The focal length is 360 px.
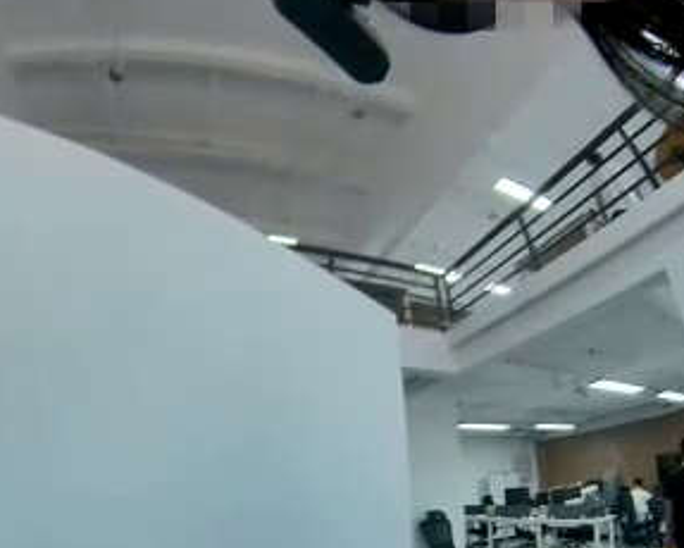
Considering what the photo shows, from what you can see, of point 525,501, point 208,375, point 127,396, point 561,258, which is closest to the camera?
point 127,396

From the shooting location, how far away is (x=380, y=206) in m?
5.72

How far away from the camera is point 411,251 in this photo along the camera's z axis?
6043 mm

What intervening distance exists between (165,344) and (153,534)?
0.77 m

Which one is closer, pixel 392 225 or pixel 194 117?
pixel 194 117

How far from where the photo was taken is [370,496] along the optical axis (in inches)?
54.67

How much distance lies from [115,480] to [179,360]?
1.775 ft

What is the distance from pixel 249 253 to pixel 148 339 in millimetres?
660

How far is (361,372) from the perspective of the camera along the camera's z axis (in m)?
1.69

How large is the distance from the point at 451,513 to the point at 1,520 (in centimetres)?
504.2

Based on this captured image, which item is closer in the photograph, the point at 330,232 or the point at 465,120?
the point at 465,120

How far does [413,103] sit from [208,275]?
3.85m

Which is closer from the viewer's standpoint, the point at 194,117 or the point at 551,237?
the point at 551,237

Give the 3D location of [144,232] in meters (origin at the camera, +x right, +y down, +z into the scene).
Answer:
(-0.897, -0.243, 1.579)

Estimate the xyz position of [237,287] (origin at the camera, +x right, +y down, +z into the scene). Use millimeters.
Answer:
(-472, 46, 1632)

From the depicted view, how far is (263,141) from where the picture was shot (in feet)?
15.97

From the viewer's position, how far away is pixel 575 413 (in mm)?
5688

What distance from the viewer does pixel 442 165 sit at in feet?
16.91

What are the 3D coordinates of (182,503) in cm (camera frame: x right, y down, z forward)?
(-56.4, 81.1, 102.1)

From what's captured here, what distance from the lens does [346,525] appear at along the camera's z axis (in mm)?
1269

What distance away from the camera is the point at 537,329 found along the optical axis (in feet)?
10.79

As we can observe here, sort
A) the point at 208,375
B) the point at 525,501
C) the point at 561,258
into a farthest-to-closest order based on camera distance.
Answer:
the point at 525,501, the point at 561,258, the point at 208,375

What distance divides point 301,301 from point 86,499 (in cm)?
127.7
